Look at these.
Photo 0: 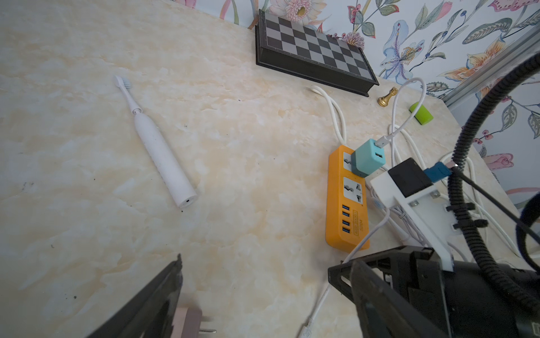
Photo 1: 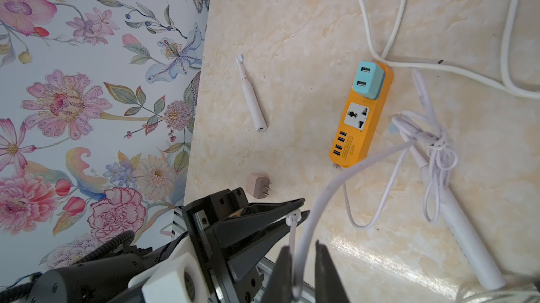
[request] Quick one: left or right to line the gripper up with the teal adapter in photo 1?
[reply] right
